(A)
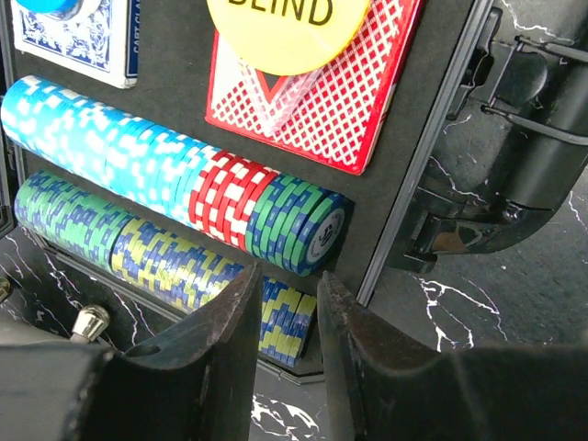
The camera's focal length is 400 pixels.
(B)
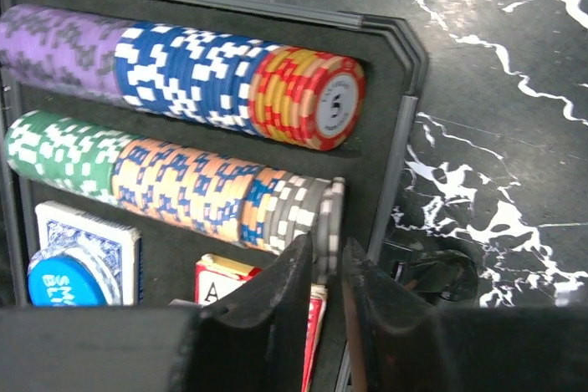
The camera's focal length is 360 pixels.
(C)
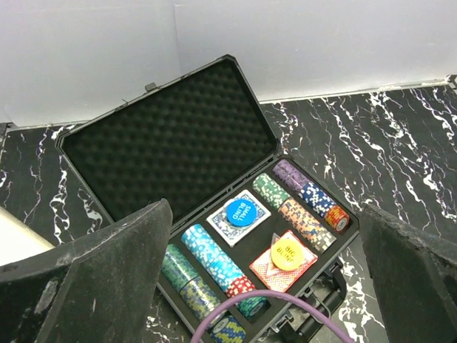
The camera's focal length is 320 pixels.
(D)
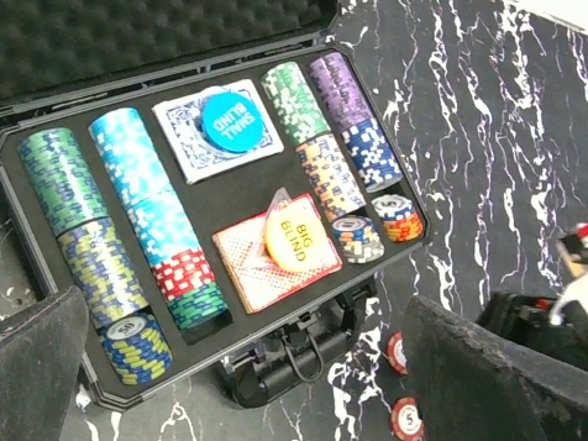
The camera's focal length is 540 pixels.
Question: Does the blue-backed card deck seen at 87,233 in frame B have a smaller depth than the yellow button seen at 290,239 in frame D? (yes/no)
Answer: yes

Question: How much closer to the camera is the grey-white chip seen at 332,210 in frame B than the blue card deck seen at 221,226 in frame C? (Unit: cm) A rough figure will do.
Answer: 38 cm

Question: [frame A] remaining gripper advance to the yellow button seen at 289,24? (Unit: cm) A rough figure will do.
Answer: 3 cm

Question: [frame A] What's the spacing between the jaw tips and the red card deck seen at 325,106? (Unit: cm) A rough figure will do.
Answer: 6 cm

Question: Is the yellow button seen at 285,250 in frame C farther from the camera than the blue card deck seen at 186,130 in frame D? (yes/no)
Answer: yes

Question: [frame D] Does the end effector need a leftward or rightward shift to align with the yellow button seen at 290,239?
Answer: right

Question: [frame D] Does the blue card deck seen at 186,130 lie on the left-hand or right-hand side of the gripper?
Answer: left

